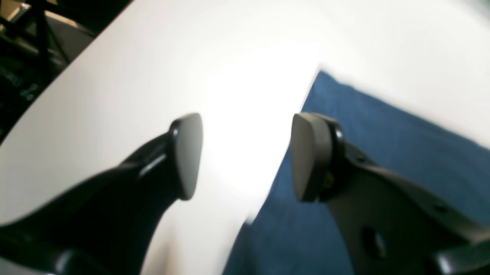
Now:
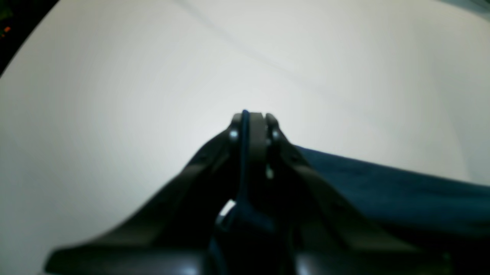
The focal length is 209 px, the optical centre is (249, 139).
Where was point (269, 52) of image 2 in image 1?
[363, 32]
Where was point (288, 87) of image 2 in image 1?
[374, 65]
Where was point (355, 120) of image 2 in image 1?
[425, 106]
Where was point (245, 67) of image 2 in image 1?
[340, 41]
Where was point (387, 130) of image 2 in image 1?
[452, 121]
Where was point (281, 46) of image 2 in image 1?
[375, 29]
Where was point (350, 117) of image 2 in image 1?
[422, 103]
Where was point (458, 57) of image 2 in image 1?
out of view
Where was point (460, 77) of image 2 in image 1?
out of view
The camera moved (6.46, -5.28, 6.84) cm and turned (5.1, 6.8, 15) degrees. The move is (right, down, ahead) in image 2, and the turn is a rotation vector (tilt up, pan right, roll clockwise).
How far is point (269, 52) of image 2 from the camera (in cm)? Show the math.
Match in image 1: (363, 32)
Lens distortion: small
With the camera's turn undone = (363, 32) rotated by (-5.1, -6.8, -15) degrees = (303, 38)
Disparity in x = 303 - 269 = 34 px
Pixels from centre = 303 - 249 = 54 px
Depth = (focal length * move right - pixels from centre * move ahead) / disparity = (209 * 6.46 - 54 * 6.84) / 34 = (1350.14 - 369.36) / 34 = 980.78 / 34 = 28.8 cm
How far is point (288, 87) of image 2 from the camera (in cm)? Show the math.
Match in image 1: (374, 65)
Lens distortion: small
With the camera's turn undone = (374, 65) rotated by (-5.1, -6.8, -15) degrees = (321, 65)
Disparity in x = 321 - 288 = 33 px
Pixels from centre = 321 - 249 = 72 px
Depth = (focal length * move right - pixels from centre * move ahead) / disparity = (209 * 6.46 - 72 * 6.84) / 33 = (1350.14 - 492.48) / 33 = 857.66 / 33 = 26.0 cm
